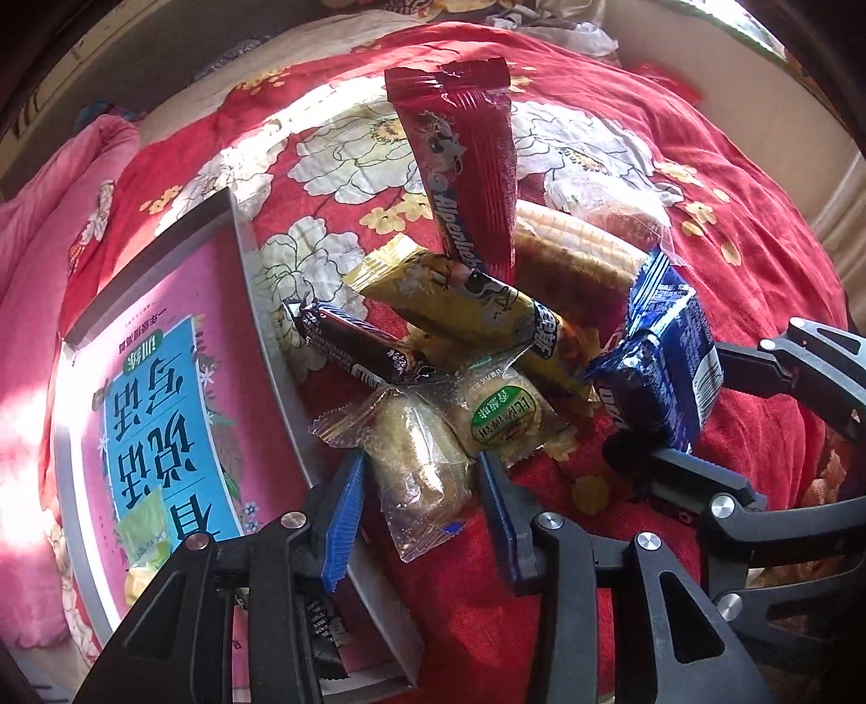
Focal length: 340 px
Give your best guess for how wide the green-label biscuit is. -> 30mm
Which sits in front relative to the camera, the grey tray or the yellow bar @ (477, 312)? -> The yellow bar
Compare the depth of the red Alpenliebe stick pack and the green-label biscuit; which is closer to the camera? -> The red Alpenliebe stick pack
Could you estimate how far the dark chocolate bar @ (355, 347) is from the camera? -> 128mm
